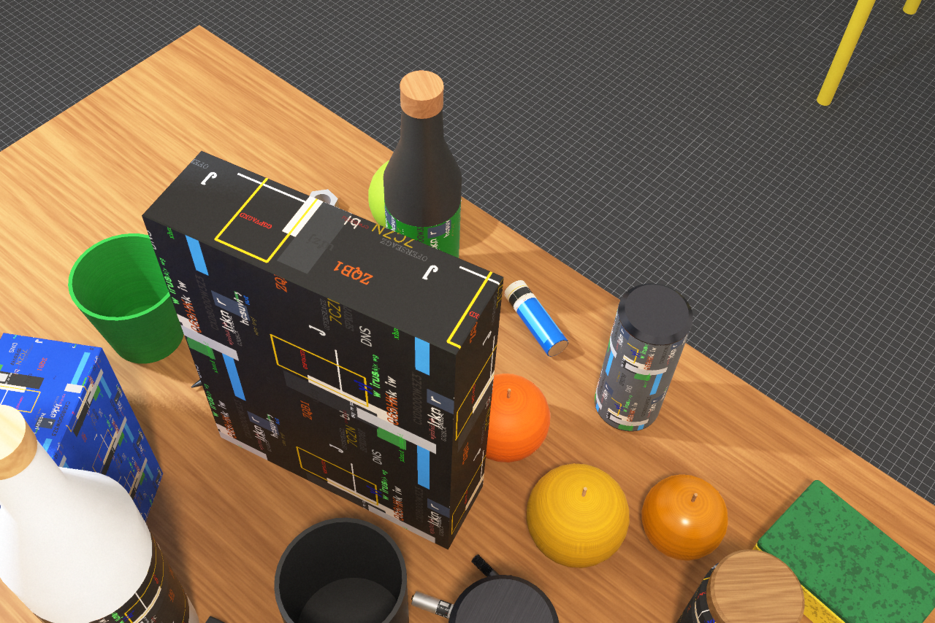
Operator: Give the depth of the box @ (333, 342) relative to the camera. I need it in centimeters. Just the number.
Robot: 58.2
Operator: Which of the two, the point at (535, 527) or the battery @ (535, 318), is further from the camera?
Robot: battery @ (535, 318)
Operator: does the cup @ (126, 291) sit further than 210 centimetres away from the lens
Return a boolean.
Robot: false
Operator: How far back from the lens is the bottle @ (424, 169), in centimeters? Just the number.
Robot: 73.7
